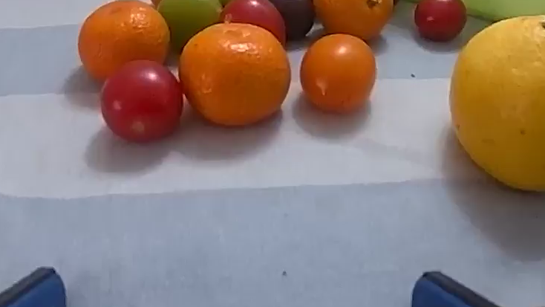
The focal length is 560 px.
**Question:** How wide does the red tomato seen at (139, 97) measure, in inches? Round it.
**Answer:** 1 inch

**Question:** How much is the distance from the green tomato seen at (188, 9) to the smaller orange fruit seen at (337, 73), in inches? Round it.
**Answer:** 3 inches

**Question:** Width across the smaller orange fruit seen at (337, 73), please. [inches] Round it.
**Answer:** 1 inch

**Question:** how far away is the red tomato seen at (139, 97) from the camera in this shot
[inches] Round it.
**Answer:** 7 inches

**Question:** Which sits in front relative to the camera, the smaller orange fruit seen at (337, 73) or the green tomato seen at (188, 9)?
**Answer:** the smaller orange fruit

